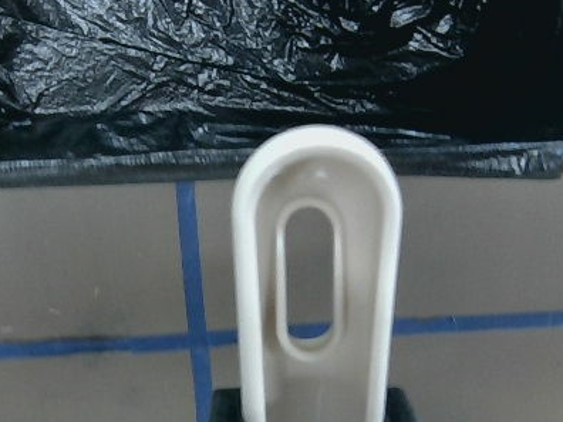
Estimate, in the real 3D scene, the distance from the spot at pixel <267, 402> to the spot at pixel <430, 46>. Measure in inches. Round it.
9 inches
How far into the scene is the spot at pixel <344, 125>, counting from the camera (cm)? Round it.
33 centimetres
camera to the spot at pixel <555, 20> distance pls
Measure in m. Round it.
0.28 metres
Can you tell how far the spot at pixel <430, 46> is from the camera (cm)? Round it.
33 centimetres
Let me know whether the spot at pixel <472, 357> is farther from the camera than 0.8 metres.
No
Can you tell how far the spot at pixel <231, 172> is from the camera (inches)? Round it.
11 inches
